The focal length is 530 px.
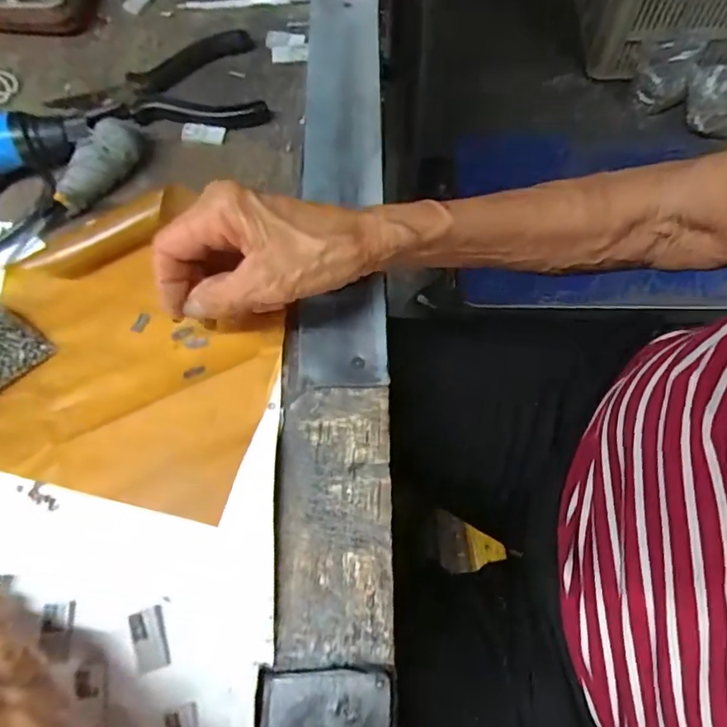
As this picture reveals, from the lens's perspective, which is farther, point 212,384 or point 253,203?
point 212,384

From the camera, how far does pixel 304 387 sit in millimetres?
304

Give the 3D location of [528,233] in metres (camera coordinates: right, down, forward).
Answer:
(0.094, -0.074, 0.298)

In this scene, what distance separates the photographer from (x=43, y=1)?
444 millimetres

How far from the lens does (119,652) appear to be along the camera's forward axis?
249 mm

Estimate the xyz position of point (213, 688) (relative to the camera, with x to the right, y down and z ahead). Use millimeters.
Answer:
(-68, 149, 243)

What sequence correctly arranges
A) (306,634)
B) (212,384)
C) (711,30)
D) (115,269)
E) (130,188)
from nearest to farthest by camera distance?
(306,634) < (212,384) < (115,269) < (130,188) < (711,30)

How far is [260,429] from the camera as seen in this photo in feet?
0.958

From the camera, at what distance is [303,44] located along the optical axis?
0.420 m

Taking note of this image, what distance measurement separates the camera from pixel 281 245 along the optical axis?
0.831 feet

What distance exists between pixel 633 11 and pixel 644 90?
175mm

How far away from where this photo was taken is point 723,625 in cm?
21.1

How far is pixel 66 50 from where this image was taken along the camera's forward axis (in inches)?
17.60

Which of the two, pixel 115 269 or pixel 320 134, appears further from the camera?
pixel 320 134

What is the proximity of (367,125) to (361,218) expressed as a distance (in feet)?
0.486

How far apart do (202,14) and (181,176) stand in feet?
0.579

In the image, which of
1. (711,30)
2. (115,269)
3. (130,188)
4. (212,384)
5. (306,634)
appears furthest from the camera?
(711,30)

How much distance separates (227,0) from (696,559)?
52.2cm

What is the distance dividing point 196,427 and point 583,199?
0.252 meters

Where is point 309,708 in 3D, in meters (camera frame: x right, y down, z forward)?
(-0.024, 0.151, 0.230)

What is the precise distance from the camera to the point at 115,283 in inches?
13.30

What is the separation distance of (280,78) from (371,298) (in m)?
0.217

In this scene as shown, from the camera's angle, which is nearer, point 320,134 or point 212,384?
point 212,384
